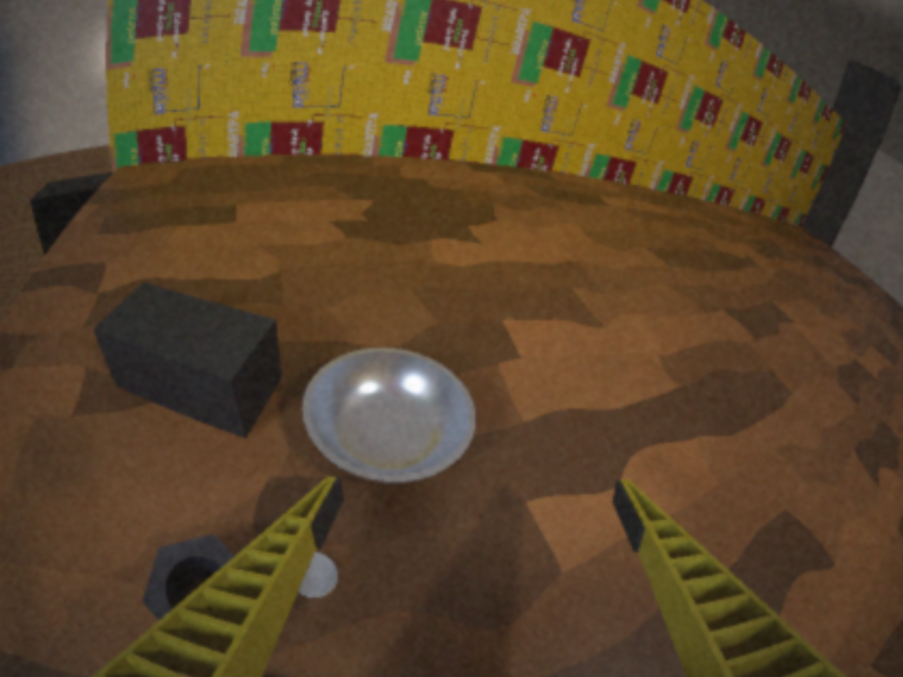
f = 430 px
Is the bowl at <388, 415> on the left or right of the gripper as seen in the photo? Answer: left
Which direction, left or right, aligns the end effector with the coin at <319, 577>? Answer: left
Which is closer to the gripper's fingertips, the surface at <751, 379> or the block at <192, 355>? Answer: block at <192, 355>
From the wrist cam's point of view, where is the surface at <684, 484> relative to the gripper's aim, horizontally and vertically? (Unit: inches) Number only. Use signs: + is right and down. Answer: (+5, +2)
